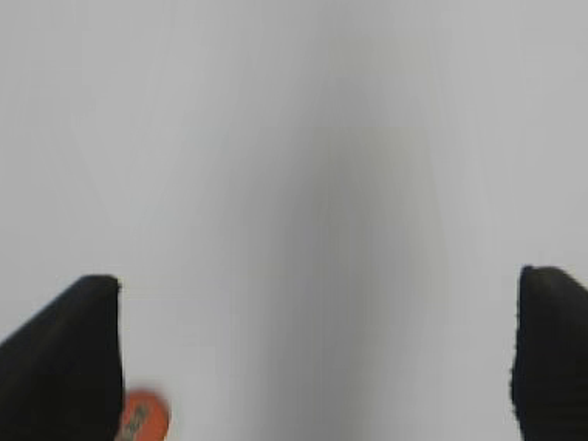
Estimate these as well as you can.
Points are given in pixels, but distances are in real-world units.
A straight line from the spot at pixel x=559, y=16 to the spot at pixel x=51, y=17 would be 28.8 cm long.
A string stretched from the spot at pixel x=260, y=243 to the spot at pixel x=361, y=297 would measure 5.9 cm.
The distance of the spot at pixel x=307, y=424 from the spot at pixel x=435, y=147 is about 16.0 cm.
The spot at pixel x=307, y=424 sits 37.9 cm from the camera.
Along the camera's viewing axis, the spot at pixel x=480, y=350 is 39.3 cm out.
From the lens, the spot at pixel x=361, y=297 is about 39.3 cm away.
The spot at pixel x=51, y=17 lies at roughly 40.7 cm from the camera.
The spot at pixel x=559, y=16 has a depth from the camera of 43.8 cm.
